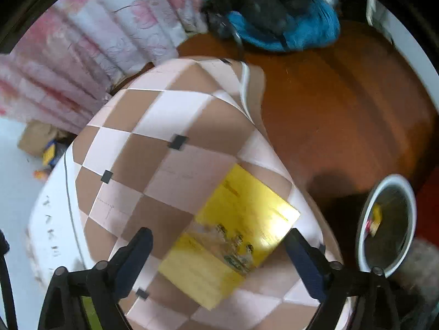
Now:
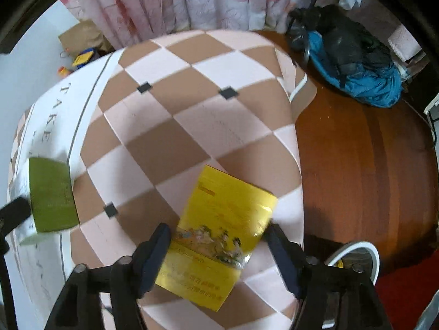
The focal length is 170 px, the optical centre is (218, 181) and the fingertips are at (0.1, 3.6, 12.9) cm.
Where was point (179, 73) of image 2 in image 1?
[127, 146]
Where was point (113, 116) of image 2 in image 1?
[97, 214]
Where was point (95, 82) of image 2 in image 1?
[67, 188]
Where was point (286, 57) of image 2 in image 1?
[215, 62]
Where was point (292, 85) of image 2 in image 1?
[237, 84]
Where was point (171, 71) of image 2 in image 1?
[120, 148]
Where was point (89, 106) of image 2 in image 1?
[74, 212]
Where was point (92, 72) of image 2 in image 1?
[59, 180]
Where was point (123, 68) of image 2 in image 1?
[81, 164]
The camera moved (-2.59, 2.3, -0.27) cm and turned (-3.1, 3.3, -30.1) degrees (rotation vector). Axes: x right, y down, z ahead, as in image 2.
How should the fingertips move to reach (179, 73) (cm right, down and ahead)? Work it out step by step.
Same point in image 1: (127, 146)
Lens distortion: large, but it has little effect on this depth
Without the rotation = (127, 146) rotated by (3.1, -3.3, 30.1) degrees = (147, 90)
Shift in x = 147 - 179 = -32 px
Pixels from centre = 147 - 218 = -71 px
Depth = (focal length × move right - pixels from centre × move ahead) / shift = (170 × (-2.59) - (-71) × (-0.27)) / (-32) = (-440.3 - 19.17) / (-32) = -459.47 / (-32) = 14.4 cm
Right of the camera ≈ -4.0 cm
Down from the camera ≈ -11.0 cm
From the fingertips = (right, down, depth) - fingertips = (-4.0, -11.0, 14.4) - (0.1, 3.6, 12.9) = (-4.1, -14.6, 1.5) cm
Between the fingers? no
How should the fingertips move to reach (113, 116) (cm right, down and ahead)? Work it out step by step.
Same point in image 1: (97, 214)
Lens distortion: too large to triangulate
Depth ≈ 13.5 cm
Right of the camera ≈ -10.3 cm
Down from the camera ≈ -6.4 cm
From the fingertips = (right, down, depth) - fingertips = (-10.3, -6.4, 13.5) - (0.1, 3.6, 12.9) = (-10.4, -10.0, 0.6) cm
Between the fingers? no
